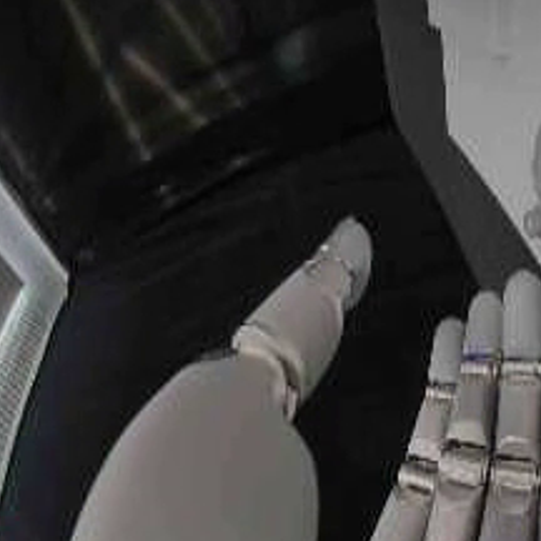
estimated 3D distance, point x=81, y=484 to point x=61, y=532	12.3 centimeters
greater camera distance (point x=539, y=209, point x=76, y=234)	Point x=76, y=234
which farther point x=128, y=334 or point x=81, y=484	Point x=128, y=334
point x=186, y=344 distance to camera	99.7 centimeters
